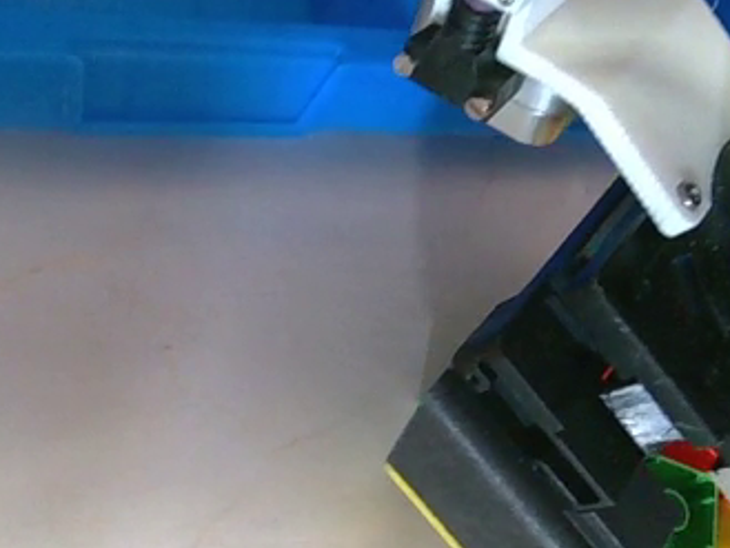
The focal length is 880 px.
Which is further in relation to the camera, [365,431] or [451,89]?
[365,431]

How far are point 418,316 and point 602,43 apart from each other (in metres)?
0.127

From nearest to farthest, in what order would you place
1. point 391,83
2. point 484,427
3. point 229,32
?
1. point 484,427
2. point 229,32
3. point 391,83

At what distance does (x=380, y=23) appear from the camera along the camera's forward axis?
284 millimetres

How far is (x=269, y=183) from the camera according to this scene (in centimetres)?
29.0

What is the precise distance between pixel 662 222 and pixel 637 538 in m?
0.067

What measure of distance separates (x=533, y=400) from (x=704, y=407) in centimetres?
3.3

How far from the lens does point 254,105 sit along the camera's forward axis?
0.841 ft

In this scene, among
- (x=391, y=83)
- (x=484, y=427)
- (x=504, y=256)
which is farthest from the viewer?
(x=504, y=256)

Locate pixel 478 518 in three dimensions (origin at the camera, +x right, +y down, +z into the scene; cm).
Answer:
(2.6, 5.7, 20.0)

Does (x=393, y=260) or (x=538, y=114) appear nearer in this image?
(x=538, y=114)

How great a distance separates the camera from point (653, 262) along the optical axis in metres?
0.179

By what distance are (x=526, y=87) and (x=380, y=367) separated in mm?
113

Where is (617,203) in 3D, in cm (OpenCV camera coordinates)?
(5.6, -1.5, 19.7)

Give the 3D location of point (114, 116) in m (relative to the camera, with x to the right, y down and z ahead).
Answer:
(-0.069, -0.043, 0.242)

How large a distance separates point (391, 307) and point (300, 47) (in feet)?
0.289

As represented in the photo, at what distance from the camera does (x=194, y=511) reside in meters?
0.231

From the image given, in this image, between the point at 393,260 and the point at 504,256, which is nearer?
the point at 393,260

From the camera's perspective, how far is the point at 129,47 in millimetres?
225

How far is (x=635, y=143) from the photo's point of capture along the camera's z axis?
17.6 cm

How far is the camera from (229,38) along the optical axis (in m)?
0.236

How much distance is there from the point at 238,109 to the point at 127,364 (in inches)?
3.15

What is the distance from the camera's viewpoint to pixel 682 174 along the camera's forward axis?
0.585ft
